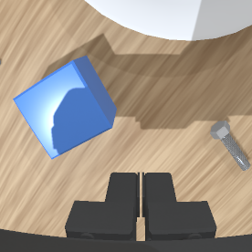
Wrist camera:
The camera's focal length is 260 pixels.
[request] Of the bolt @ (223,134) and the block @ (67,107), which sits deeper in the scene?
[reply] the bolt
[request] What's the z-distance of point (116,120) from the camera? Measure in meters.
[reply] 0.173 meters
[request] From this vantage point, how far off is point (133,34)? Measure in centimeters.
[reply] 15.4 centimeters
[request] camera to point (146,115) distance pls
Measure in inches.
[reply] 6.7 inches
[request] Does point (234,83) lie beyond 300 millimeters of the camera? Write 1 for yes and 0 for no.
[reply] 0
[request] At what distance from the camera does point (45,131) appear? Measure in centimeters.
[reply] 13.4 centimeters
